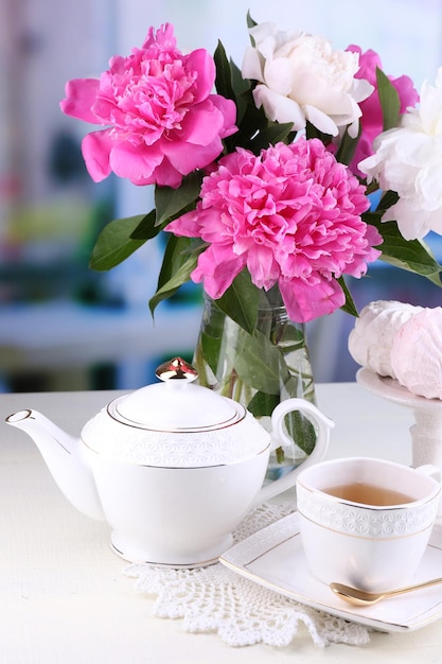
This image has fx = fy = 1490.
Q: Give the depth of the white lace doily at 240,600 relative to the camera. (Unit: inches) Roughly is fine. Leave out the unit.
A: 39
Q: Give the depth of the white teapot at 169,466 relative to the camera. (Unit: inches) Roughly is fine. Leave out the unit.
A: 40
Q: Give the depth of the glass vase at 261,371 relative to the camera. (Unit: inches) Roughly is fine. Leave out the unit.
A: 45
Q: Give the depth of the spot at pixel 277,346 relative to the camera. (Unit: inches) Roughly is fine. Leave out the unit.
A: 46
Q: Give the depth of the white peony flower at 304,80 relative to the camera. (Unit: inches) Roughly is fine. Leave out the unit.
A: 43
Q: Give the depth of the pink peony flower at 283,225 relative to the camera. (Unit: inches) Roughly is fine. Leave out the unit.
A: 40
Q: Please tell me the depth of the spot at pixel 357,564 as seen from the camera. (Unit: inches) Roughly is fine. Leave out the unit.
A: 38
